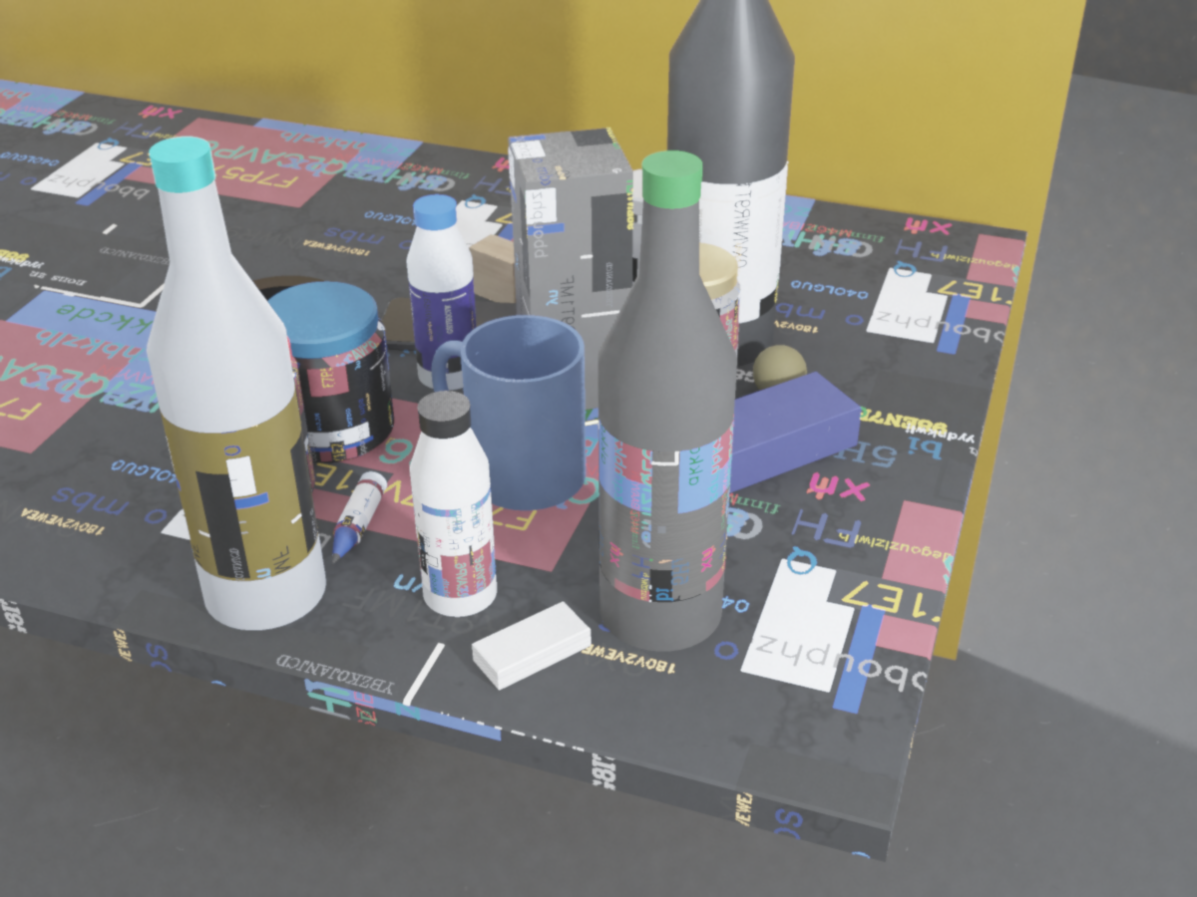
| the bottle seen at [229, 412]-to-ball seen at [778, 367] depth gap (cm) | 26.4 |
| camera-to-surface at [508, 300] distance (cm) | 118.6 |
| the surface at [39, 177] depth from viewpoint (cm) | 138.7 |
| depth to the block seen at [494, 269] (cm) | 117.8 |
